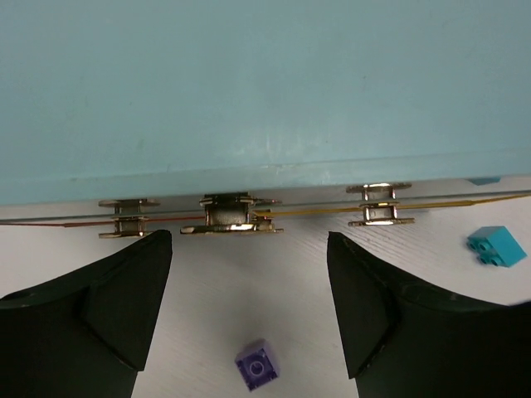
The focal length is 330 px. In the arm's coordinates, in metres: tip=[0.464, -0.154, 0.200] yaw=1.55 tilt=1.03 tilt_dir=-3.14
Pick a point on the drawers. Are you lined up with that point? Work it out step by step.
Drawers: at (265, 99)
Spot straight below the gripper: (247, 238)
Error right in the picture ≈ 0.010 m
Error up in the picture ≈ 0.043 m
Picture right, in the arm's axes = (cos(yaw), sin(yaw)) = (cos(1.55), sin(1.55)) = (0.021, 1.000)
Picture up, in the arm's axes = (-sin(yaw), cos(yaw)) = (-1.000, 0.021)
Move = error right × picture right + error up × picture up = 0.010 × (0.021, 1.000) + 0.043 × (-1.000, 0.021) = (-0.043, 0.011) m
New position = tip + move = (0.464, -0.154) + (-0.043, 0.011) = (0.421, -0.143) m
Length of the move = √((-0.043)² + 0.011²) = 0.044 m
Lined up (within 0.02 m)? 0.044 ≥ 0.02, so no
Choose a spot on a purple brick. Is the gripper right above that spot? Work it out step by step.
Purple brick: at (255, 365)
Spot straight below the gripper: (247, 238)
Error right in the picture ≈ -0.005 m (as if seen from straight overhead; perspective puts the point's pixel right of the landing spot)
Error up in the picture ≈ -0.114 m
Picture right, in the arm's axes = (cos(yaw), sin(yaw)) = (cos(1.55), sin(1.55)) = (0.021, 1.000)
Picture up, in the arm's axes = (-sin(yaw), cos(yaw)) = (-1.000, 0.021)
Move = error right × picture right + error up × picture up = -0.005 × (0.021, 1.000) + (-0.114) × (-1.000, 0.021) = (0.114, -0.007) m
New position = tip + move = (0.464, -0.154) + (0.114, -0.007) = (0.578, -0.161) m
Length of the move = √(0.114² + (-0.007)²) = 0.114 m
Lined up (within 0.02 m)? 0.114 ≥ 0.02, so no
